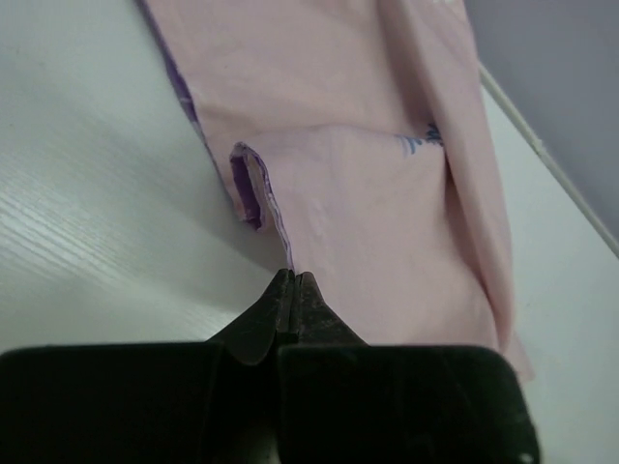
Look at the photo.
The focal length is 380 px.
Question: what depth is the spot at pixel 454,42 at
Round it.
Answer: ~34cm

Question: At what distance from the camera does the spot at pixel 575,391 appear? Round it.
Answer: ~48cm

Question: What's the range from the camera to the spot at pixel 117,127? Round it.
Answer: ~23cm

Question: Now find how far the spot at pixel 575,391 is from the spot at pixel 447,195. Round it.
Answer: ~35cm

